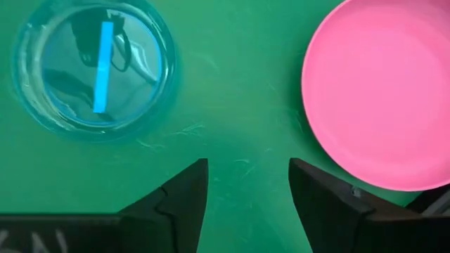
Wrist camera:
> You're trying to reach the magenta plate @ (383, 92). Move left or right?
Right
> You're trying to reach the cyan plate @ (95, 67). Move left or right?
Left
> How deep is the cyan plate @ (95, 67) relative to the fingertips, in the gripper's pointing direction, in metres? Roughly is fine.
0.14 metres
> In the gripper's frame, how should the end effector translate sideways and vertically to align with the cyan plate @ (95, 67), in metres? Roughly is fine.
0.15 metres to the left, then 0.03 metres up
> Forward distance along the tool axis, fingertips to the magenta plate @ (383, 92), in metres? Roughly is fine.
0.13 metres
